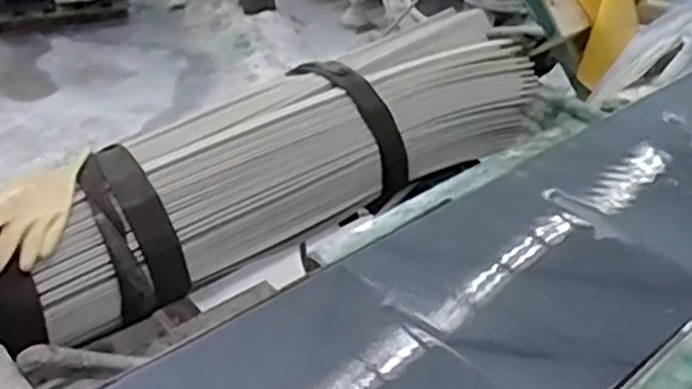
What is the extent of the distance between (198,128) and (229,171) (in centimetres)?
9.0

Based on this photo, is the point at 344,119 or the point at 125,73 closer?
the point at 344,119

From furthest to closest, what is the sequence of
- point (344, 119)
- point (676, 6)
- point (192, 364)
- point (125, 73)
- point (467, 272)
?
point (125, 73), point (676, 6), point (344, 119), point (467, 272), point (192, 364)

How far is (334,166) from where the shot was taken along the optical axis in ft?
3.69

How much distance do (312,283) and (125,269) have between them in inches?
12.23

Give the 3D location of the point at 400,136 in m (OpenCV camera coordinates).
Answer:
(0.083, -0.088, 1.164)

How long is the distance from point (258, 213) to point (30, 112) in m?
1.68

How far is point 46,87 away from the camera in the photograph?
8.584ft

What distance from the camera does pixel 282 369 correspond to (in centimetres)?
72.0

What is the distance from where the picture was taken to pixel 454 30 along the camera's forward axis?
1.32 metres

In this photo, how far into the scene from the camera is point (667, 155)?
1042mm

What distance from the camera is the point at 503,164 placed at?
39.60 inches

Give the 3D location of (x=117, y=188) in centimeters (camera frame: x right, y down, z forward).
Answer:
(-30.5, -0.8, 102.8)

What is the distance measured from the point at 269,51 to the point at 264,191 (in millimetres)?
1846

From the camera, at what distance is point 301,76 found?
121.8 cm

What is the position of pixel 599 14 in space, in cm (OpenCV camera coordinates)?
(46.5, -33.0, 138.5)

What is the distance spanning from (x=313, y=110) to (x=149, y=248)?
32.3 cm

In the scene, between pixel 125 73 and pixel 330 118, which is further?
pixel 125 73

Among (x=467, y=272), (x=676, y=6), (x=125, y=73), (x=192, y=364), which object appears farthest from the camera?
(x=125, y=73)

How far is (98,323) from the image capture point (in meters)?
1.00

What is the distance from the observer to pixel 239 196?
1077 mm

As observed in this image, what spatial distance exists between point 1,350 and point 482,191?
22.78 inches
